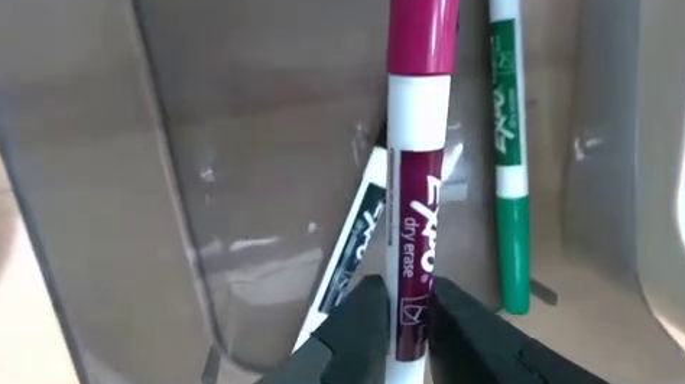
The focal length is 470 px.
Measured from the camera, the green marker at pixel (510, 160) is 16.1 cm away.
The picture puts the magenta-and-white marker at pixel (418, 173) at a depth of 8.2 cm.
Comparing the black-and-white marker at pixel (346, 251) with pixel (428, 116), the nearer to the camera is pixel (428, 116).
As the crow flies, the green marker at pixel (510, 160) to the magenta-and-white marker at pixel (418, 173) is 9.2 cm.
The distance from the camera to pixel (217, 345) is 16.7 cm.
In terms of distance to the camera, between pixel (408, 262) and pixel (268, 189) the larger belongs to pixel (268, 189).
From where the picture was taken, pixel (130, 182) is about 15.3 cm away.
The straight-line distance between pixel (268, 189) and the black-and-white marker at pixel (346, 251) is 3.5 cm.
